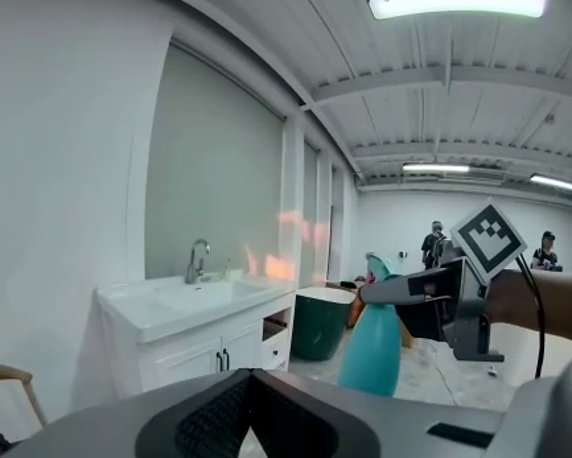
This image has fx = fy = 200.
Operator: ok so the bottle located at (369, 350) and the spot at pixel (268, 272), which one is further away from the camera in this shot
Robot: The spot at pixel (268, 272)
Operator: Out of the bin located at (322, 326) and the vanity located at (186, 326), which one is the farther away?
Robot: The bin
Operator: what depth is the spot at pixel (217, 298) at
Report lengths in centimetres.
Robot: 78.0 centimetres
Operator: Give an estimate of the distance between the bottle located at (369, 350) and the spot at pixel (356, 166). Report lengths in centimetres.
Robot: 486.7 centimetres
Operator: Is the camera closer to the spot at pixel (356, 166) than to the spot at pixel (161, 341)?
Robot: No
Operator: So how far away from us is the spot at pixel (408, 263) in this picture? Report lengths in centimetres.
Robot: 464.2 centimetres
